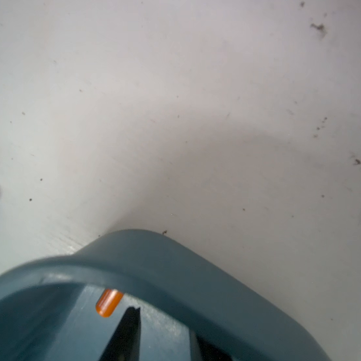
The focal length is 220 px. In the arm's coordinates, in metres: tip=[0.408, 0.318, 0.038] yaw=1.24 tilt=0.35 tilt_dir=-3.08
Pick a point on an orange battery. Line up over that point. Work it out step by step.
Orange battery: at (108, 301)
Where the gripper would land: (167, 286)
Offset right in the picture: about -0.031 m
Offset up in the picture: about -0.008 m
Picture right, in the arm's axes = (cos(yaw), sin(yaw)) = (cos(1.24), sin(1.24)) = (0.325, 0.946)
Picture up, in the arm's axes = (-sin(yaw), cos(yaw)) = (-0.946, 0.325)
Move = offset right * picture right + offset up * picture up = -0.031 * (0.325, 0.946) + (-0.008) * (-0.946, 0.325) = (-0.003, -0.032) m
Target = tip + move = (0.408, 0.318) + (-0.003, -0.032) = (0.405, 0.286) m
Distance to move = sqrt((-0.003)^2 + (-0.032)^2) = 0.032 m
Lined up before moving (within 0.02 m)? 0.032 >= 0.02, so no
